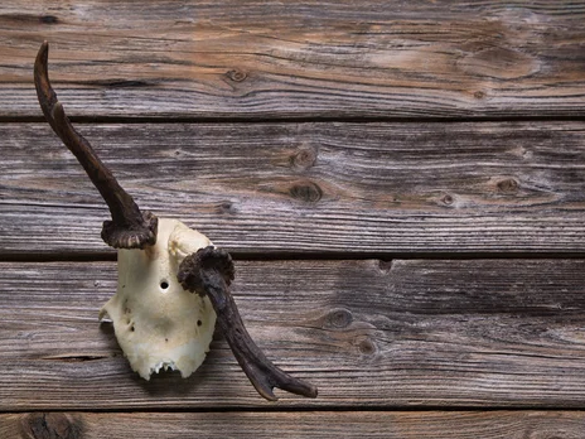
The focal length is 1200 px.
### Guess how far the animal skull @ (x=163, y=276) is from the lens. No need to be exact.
37 inches

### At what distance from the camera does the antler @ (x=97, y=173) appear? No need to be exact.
36 inches

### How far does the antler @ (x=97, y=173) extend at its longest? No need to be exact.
6 inches

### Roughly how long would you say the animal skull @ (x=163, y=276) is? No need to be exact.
13 inches

